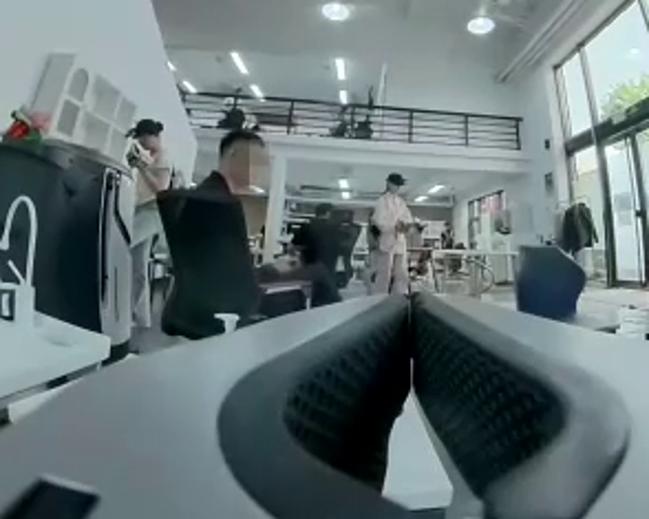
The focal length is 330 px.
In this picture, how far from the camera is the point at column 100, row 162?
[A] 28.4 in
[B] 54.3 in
[B]
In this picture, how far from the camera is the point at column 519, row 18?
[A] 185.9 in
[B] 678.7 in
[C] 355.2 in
[A]
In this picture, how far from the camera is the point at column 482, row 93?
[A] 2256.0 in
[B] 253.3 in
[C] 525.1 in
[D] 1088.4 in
[B]
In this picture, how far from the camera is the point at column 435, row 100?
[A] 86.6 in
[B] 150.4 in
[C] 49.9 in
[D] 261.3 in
[D]
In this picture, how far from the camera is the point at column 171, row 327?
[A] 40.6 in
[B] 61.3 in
[B]
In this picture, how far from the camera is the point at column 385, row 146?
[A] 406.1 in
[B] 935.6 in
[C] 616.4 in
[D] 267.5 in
[D]
